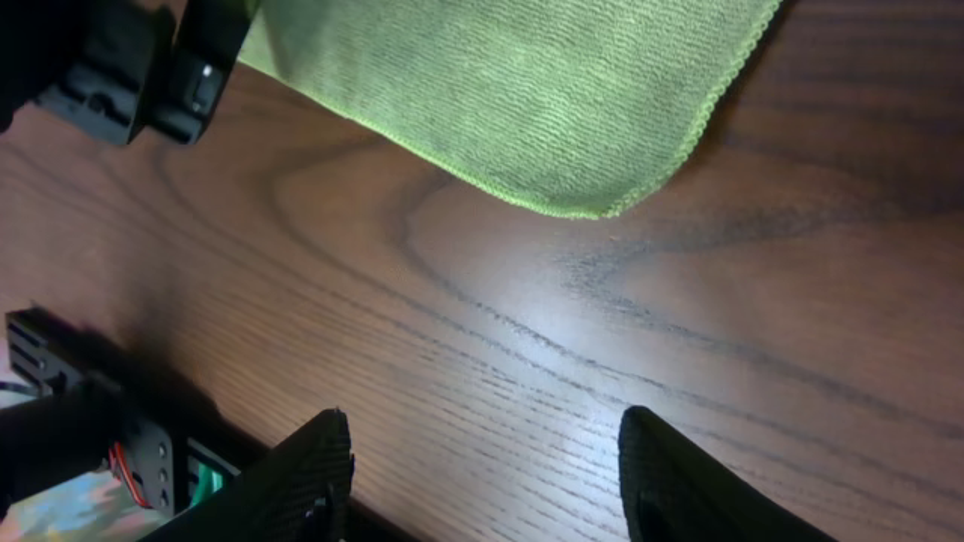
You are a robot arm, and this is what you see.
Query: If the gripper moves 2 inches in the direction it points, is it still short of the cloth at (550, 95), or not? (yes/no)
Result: yes
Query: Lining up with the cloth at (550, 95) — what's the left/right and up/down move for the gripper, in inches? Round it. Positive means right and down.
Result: (1, -2)
